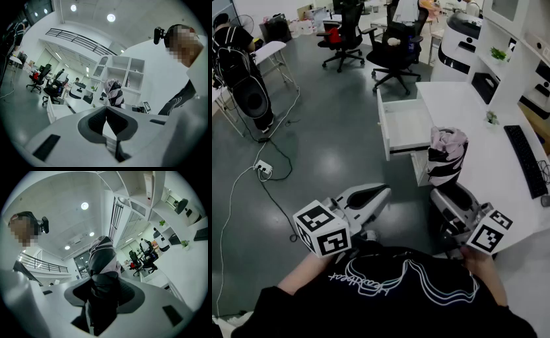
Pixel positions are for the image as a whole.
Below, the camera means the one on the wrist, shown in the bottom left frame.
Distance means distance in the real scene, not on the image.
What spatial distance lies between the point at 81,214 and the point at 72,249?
399.5 centimetres

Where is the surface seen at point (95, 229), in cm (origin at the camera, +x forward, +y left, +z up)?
(481.3, 89.4, 258.3)

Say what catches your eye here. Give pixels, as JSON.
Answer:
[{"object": "umbrella", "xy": [102, 268]}]

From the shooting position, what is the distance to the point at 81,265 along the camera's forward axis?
5.434m

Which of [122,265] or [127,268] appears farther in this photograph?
[122,265]

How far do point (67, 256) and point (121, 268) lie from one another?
20.551ft

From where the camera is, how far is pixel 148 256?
1.215 meters

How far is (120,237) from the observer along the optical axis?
3363 mm

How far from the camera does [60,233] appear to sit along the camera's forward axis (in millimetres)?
3183

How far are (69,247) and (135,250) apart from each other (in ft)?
25.551

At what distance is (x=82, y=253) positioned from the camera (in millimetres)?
5858

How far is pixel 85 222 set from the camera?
12.299ft

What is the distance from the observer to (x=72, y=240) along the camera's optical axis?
4446mm

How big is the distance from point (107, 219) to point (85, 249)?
402.2cm

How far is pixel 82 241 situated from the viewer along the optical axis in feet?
17.038

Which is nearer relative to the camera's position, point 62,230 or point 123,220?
point 123,220

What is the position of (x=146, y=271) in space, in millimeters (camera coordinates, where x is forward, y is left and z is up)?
(1561, -1749, -726)

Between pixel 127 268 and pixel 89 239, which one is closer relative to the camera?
pixel 127 268
